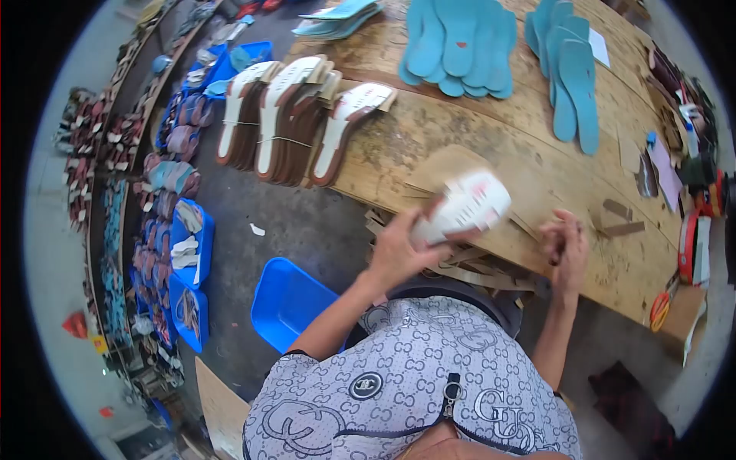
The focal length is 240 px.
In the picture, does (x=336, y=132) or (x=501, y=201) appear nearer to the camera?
(x=501, y=201)

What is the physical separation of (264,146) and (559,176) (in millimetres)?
537

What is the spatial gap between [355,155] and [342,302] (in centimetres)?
26.5

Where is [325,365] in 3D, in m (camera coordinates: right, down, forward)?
(-0.072, 0.165, 0.247)

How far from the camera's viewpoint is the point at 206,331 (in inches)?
58.21

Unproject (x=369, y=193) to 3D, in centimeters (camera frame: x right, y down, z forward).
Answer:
(-2.6, -6.5, 41.9)

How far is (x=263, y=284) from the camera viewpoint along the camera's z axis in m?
1.158

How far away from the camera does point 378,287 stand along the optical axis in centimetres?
34.4

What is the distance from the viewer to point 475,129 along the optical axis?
381 mm

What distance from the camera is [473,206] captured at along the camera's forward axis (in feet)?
1.006

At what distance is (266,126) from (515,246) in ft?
1.569

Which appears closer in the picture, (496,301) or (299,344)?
(299,344)

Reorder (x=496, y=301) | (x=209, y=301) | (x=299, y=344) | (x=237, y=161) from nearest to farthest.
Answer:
(x=299, y=344)
(x=237, y=161)
(x=496, y=301)
(x=209, y=301)

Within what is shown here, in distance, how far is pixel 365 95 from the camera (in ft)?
1.293

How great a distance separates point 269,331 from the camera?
1194mm

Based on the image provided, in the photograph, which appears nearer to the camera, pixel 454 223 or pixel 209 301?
pixel 454 223

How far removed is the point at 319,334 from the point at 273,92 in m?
0.405

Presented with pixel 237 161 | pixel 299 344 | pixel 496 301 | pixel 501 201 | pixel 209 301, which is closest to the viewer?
pixel 501 201

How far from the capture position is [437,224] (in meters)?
0.318

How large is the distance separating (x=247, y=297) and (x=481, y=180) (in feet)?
5.491

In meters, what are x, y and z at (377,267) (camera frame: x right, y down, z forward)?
(-0.011, 0.057, 0.351)

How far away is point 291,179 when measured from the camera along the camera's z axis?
43.2 cm

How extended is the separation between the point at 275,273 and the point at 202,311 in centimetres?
102.9
